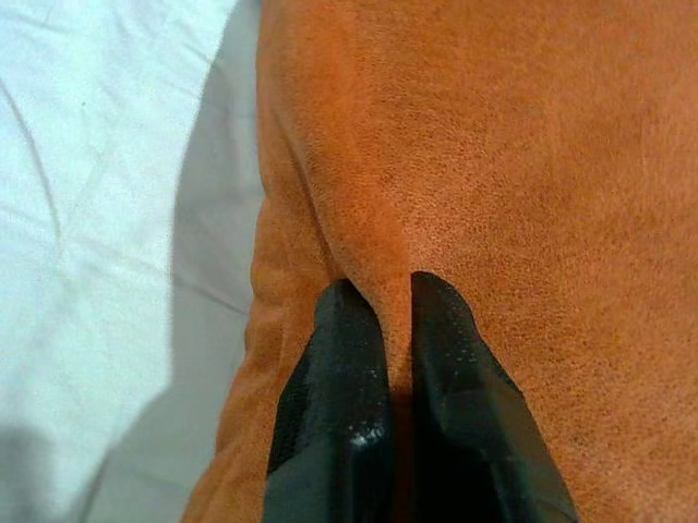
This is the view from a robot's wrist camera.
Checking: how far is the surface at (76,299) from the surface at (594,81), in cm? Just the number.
17.1
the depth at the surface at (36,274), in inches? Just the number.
5.5
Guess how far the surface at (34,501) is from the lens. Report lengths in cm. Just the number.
12.5
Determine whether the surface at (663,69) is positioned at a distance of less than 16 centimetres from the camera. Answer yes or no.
Yes.
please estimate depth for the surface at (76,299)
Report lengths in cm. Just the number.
14.2
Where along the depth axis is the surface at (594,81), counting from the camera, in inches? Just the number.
4.8
